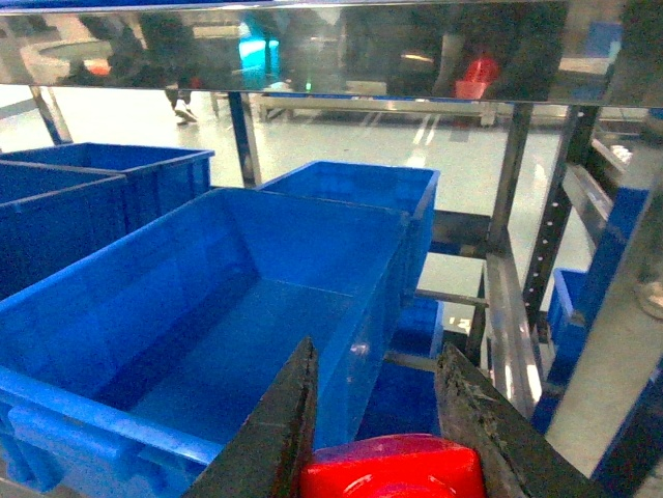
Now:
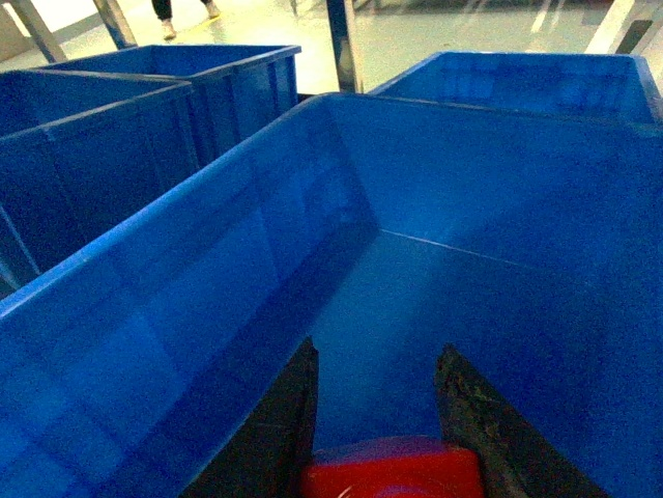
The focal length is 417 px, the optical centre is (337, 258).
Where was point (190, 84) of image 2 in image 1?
[124, 177]
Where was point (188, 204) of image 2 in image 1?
[129, 250]
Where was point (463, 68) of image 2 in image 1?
[333, 173]
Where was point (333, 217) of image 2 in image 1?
[228, 270]
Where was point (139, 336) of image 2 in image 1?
[91, 329]
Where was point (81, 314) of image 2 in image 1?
[62, 307]
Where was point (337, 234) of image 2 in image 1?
[231, 282]
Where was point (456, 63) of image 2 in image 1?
[327, 169]
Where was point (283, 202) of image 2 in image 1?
[191, 256]
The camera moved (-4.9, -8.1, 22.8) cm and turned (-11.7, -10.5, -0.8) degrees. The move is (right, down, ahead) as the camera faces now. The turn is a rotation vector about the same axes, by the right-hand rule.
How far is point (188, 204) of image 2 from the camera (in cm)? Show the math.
In image 1: (129, 250)
Lens distortion: small
Without the rotation = (129, 250) rotated by (11.7, 10.5, 0.8) degrees = (214, 164)
Shift in y = 164 - 204 = -40 px
Pixels from centre = 164 - 258 = -94 px
Depth = (focal length * move down - pixels from centre * move ahead) / shift = (417 * (-8.1) - (-94) * 22.8) / (-40) = (-3377.7 - (-2143.2)) / (-40) = -1234.5 / (-40) = 30.9 cm
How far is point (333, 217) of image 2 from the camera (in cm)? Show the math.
In image 1: (228, 270)
Lens distortion: small
Without the rotation = (228, 270) rotated by (11.7, 10.5, 0.8) degrees = (306, 184)
Shift in y = 184 - 217 = -33 px
Pixels from centre = 184 - 258 = -74 px
Depth = (focal length * move down - pixels from centre * move ahead) / shift = (417 * (-8.1) - (-74) * 22.8) / (-33) = (-3377.7 - (-1687.2)) / (-33) = -1690.5 / (-33) = 51.2 cm
